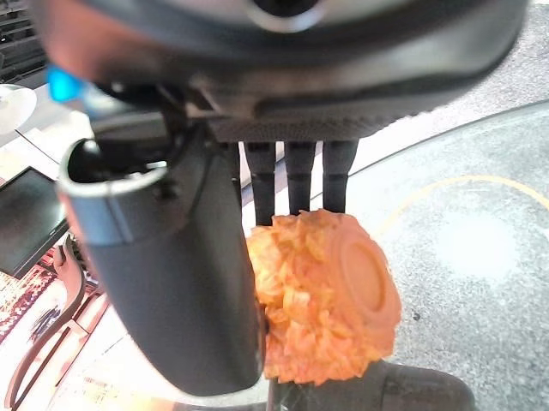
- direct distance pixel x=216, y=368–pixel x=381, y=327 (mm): 73
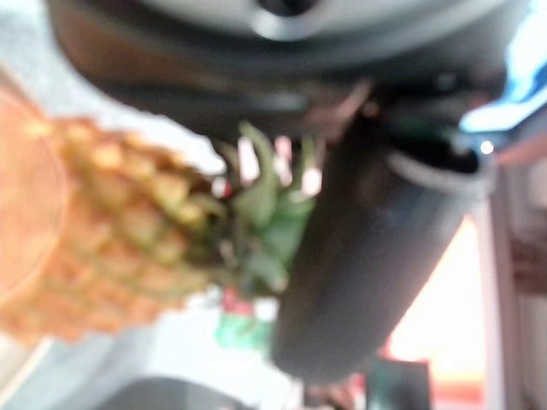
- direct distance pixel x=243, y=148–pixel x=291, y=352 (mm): 74
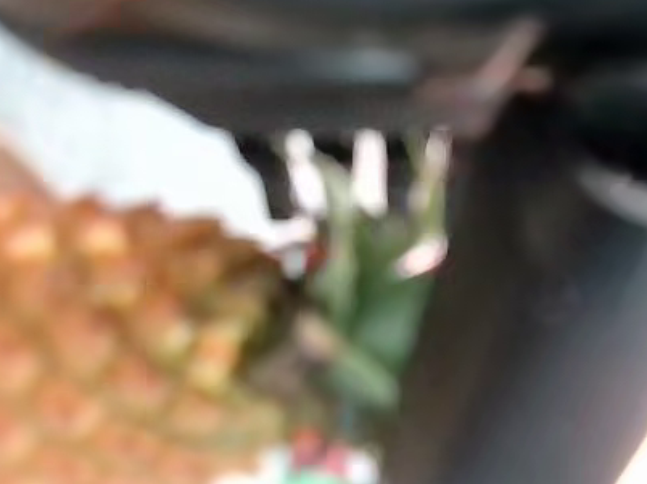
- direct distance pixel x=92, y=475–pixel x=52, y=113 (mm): 161
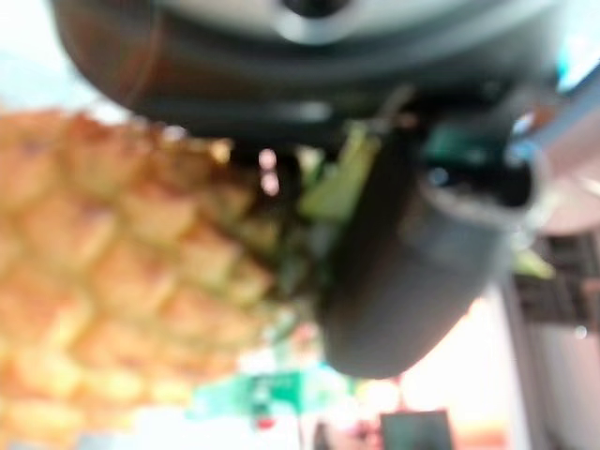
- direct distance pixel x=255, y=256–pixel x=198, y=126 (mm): 42
